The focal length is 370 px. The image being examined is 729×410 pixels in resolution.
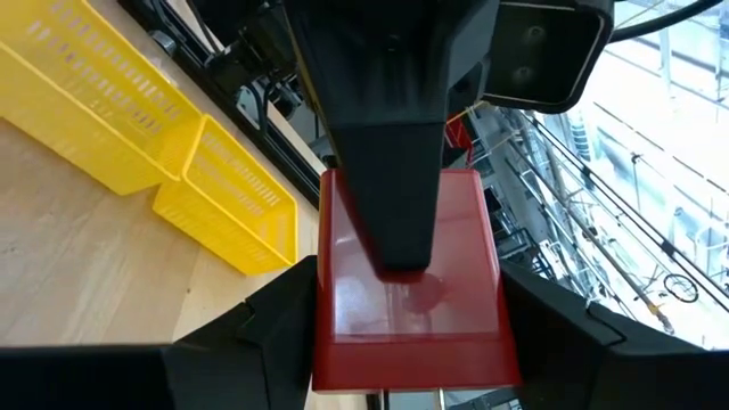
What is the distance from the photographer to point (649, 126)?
11.279 feet

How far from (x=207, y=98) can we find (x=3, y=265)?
342mm

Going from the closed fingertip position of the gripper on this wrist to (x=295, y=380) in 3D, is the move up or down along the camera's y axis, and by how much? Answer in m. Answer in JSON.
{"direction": "down", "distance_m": 0.018}

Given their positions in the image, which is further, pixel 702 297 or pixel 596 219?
pixel 596 219

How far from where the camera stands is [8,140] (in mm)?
244

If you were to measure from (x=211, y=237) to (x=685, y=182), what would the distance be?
4175mm

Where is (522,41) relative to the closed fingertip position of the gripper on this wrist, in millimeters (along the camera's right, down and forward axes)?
(52, -85, 39)

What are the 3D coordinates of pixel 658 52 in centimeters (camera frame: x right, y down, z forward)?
(253.1, -133.6, 317.2)

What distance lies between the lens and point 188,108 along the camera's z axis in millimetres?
354

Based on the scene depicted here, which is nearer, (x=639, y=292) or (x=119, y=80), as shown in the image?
(x=119, y=80)

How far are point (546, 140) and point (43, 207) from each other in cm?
520.2

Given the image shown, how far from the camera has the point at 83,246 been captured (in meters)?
0.253

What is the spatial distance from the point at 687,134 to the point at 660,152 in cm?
30.4

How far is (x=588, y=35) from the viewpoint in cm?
13.9

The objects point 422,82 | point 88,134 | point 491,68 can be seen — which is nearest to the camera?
point 422,82

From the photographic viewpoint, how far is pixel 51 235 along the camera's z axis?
238 mm

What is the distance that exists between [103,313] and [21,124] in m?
0.140

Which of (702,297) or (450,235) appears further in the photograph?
(702,297)

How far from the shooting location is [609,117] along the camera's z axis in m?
3.842

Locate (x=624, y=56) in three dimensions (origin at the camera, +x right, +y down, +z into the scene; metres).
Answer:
(2.460, -1.437, 3.491)

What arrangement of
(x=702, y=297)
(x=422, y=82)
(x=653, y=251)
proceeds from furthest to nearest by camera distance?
(x=653, y=251), (x=702, y=297), (x=422, y=82)

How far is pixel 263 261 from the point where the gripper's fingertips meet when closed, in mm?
290

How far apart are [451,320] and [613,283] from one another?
5.278 m

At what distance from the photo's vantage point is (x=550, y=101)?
0.535ft

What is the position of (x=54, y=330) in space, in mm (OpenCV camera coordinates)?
(-183, 72, 214)

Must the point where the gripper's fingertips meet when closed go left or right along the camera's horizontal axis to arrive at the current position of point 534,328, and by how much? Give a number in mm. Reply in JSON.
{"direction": "right", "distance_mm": 24}

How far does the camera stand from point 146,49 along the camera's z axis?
1.393ft
